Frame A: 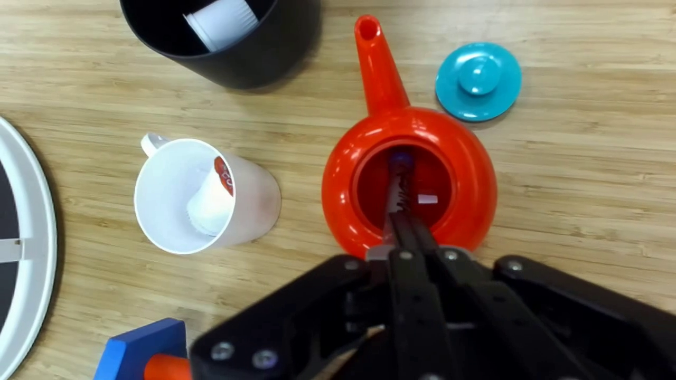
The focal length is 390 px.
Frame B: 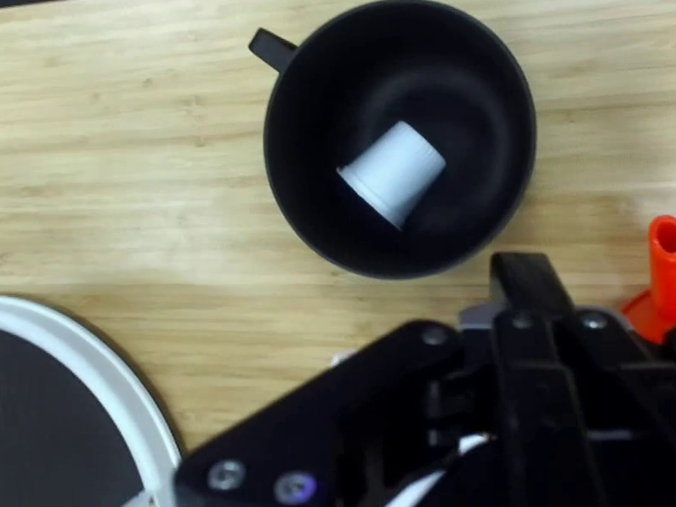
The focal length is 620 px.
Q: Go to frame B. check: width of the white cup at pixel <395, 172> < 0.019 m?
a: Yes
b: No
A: b
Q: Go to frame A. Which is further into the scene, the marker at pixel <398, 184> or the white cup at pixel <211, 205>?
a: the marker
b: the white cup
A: b
